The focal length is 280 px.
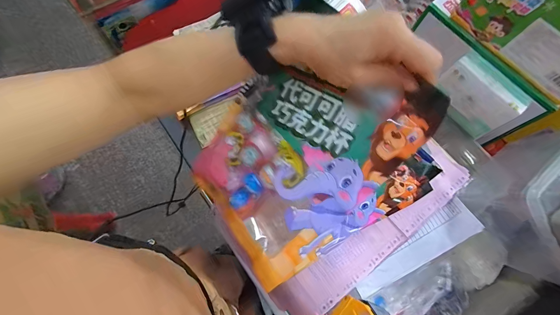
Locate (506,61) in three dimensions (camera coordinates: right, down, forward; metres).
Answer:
(0.340, -0.144, 0.420)

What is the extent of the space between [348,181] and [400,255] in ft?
0.774

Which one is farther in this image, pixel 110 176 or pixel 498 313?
pixel 110 176

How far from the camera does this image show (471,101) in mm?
446

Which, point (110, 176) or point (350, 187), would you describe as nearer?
point (350, 187)

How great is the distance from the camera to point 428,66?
21.4cm

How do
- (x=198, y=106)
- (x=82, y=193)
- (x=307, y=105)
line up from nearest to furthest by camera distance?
(x=307, y=105), (x=198, y=106), (x=82, y=193)

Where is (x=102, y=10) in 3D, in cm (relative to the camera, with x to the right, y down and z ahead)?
(-62.1, -51.5, 97.9)

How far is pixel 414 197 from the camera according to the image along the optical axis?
16.68 inches

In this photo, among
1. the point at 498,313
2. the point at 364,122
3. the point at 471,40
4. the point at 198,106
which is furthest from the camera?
the point at 198,106

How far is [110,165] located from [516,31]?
1486 millimetres

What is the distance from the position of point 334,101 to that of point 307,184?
0.085 meters

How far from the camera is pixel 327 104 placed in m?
0.271

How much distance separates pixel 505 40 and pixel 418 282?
38.5cm

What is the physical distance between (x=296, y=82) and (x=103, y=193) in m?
1.322

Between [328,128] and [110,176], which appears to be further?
[110,176]

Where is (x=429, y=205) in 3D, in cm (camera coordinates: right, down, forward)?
(22.9, 7.4, 43.0)

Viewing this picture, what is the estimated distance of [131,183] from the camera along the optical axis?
4.301 ft

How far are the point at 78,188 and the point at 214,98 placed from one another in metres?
1.022

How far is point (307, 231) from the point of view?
0.925ft

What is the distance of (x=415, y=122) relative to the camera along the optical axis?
24.0 cm

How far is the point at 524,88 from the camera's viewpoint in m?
0.425

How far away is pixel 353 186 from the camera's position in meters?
0.263
